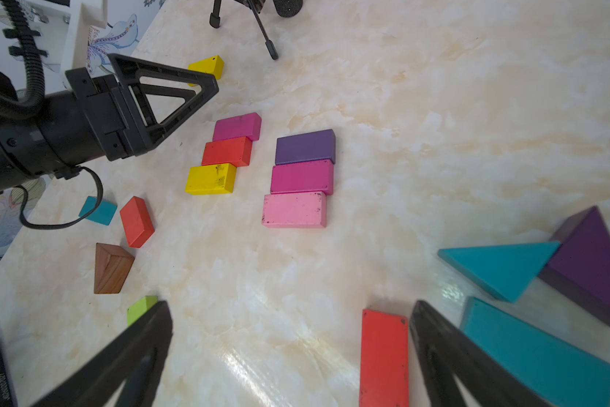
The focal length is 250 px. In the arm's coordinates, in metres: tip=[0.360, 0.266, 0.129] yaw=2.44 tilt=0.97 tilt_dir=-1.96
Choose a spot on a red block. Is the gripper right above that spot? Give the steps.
Red block: pixel (384, 328)
Spot straight below the gripper: (352, 311)
Error right in the picture ≈ 0.025 m
Error up in the picture ≈ -0.009 m
Picture right, in the arm's axes = (cos(yaw), sin(yaw)) = (cos(2.44), sin(2.44)) = (-0.764, 0.645)
Picture up, in the arm's axes = (-sin(yaw), cos(yaw)) = (-0.645, -0.764)
Move = error right × picture right + error up × picture up = 0.025 × (-0.764, 0.645) + (-0.009) × (-0.645, -0.764) = (-0.013, 0.023) m
Target = tip + move = (0.360, 0.266) + (-0.013, 0.023) = (0.347, 0.289) m
Distance to move = √((-0.013)² + 0.023²) = 0.026 m
Lined up (within 0.02 m)? 0.026 ≥ 0.02, so no
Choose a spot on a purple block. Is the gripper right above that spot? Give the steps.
Purple block: pixel (309, 146)
Spot straight below the gripper: (352, 311)
Error right in the picture ≈ -0.024 m
Error up in the picture ≈ 0.135 m
Picture right, in the arm's axes = (cos(yaw), sin(yaw)) = (cos(2.44), sin(2.44)) = (-0.764, 0.645)
Picture up, in the arm's axes = (-sin(yaw), cos(yaw)) = (-0.645, -0.764)
Move = error right × picture right + error up × picture up = -0.024 × (-0.764, 0.645) + 0.135 × (-0.645, -0.764) = (-0.069, -0.119) m
Target = tip + move = (0.360, 0.266) + (-0.069, -0.119) = (0.291, 0.147) m
Distance to move = √((-0.069)² + (-0.119)²) = 0.138 m
Lined up (within 0.02 m)? 0.138 ≥ 0.02, so no
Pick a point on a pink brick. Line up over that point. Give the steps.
Pink brick: pixel (292, 211)
Spot straight below the gripper: (352, 311)
Error right in the picture ≈ -0.044 m
Error up in the picture ≈ 0.077 m
Picture right, in the arm's axes = (cos(yaw), sin(yaw)) = (cos(2.44), sin(2.44)) = (-0.764, 0.645)
Picture up, in the arm's axes = (-sin(yaw), cos(yaw)) = (-0.645, -0.764)
Move = error right × picture right + error up × picture up = -0.044 × (-0.764, 0.645) + 0.077 × (-0.645, -0.764) = (-0.016, -0.087) m
Target = tip + move = (0.360, 0.266) + (-0.016, -0.087) = (0.344, 0.179) m
Distance to move = √((-0.016)² + (-0.087)²) = 0.088 m
Already lined up (within 0.02 m)? 0.088 ≥ 0.02, so no
